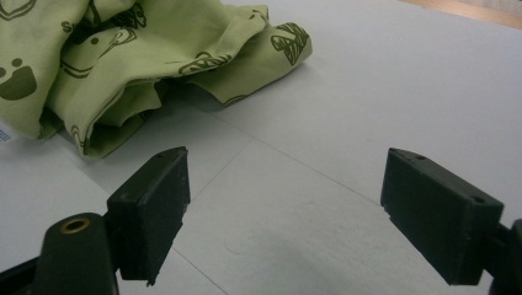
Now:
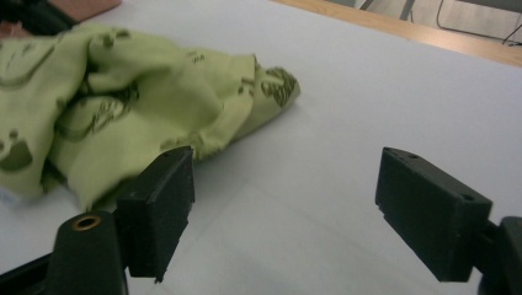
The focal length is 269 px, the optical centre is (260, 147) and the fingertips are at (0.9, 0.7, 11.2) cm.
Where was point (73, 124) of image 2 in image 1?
[79, 63]
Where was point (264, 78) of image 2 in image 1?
[274, 33]
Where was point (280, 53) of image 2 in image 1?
[289, 17]
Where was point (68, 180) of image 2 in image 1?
[66, 119]
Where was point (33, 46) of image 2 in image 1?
out of view
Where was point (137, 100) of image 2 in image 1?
[144, 27]
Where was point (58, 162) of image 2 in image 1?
[57, 103]
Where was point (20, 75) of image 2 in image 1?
[24, 3]
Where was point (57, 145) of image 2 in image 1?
[60, 83]
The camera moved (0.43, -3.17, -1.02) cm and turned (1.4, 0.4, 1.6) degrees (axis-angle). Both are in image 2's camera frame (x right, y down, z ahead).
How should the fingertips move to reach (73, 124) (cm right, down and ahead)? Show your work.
In image 1: (79, 63)
Lens distortion: small
Corrected for the turn = (79, 63) rotated by (-1.4, -0.4, -1.6) degrees = (75, 75)
Disparity in y = 75 - 124 = -49 px
Pixels from centre = 75 - 147 = -72 px
Depth = (focal length * move down - pixels from centre * move ahead) / disparity = (269 * (-3.17) - (-72) * (-1.02)) / (-49) = (-852.73 - 73.44) / (-49) = -926.17 / (-49) = 18.9 cm
Right of the camera ~ -13.3 cm
Down from the camera ~ -1.6 cm
Offset = (right, down, depth) - fingertips = (-13.3, -1.6, 18.9) - (0.9, 0.7, 11.2) = (-14.2, -2.3, 7.7) cm
Between the fingers? no
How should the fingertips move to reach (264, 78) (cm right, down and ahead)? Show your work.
In image 1: (274, 33)
Lens distortion: small
Corrected for the turn = (274, 33) rotated by (-1.4, -0.4, -1.6) degrees = (269, 40)
Disparity in y = 40 - 78 = -38 px
Pixels from centre = 40 - 147 = -107 px
Depth = (focal length * move down - pixels from centre * move ahead) / disparity = (269 * (-3.17) - (-107) * (-1.02)) / (-38) = (-852.73 - 109.14) / (-38) = -961.87 / (-38) = 25.3 cm
Right of the camera = (x - centre x) * depth / focal length = (264 - 260) * 25.3 / 269 = 0.4 cm
Down from the camera = (y - centre y) * depth / focal length = (78 - 147) * 25.3 / 269 = -6.5 cm
Offset = (right, down, depth) - fingertips = (0.4, -6.5, 25.3) - (0.9, 0.7, 11.2) = (-0.5, -7.2, 14.1) cm
Between the fingers? no
